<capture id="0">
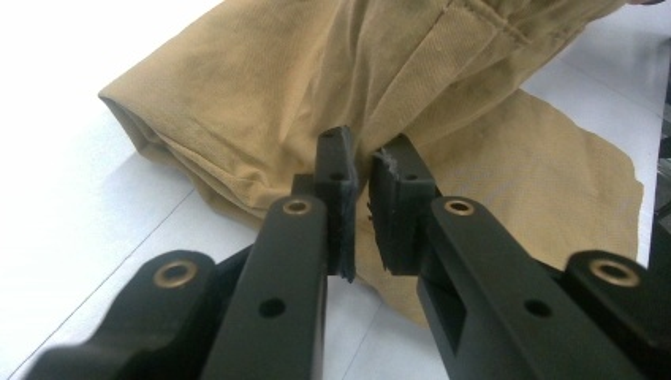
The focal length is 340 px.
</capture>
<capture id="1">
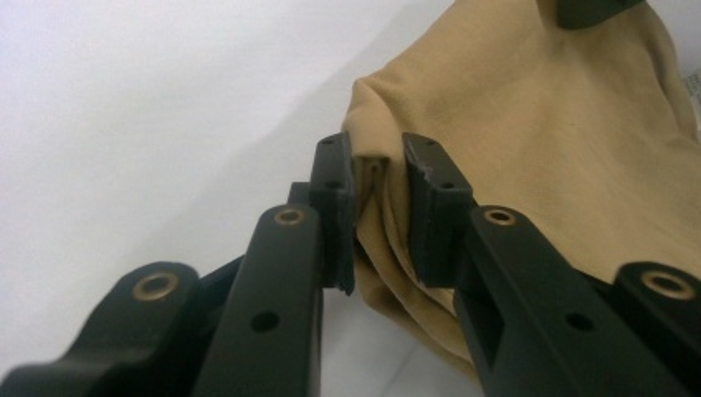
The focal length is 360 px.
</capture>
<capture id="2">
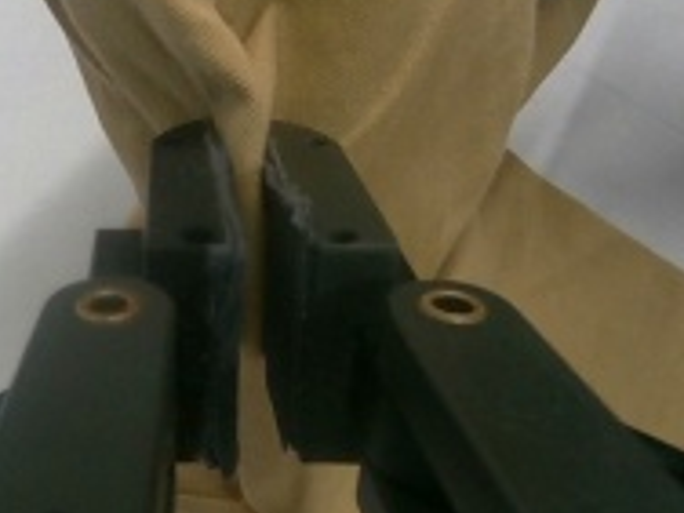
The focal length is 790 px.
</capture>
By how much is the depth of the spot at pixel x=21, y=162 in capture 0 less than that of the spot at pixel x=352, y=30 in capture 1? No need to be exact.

54 mm

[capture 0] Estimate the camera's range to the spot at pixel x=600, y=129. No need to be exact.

215 mm

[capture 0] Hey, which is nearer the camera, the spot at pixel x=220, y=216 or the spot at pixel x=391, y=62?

the spot at pixel x=391, y=62

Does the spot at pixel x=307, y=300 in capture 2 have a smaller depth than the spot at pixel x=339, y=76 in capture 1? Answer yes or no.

yes

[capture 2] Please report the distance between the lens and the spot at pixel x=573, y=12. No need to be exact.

177 mm

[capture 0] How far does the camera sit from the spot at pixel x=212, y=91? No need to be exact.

144 mm

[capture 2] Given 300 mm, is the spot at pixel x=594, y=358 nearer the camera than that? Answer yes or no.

yes

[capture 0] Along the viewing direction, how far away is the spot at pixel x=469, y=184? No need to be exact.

165 mm

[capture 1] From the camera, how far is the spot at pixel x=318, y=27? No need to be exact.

187 mm

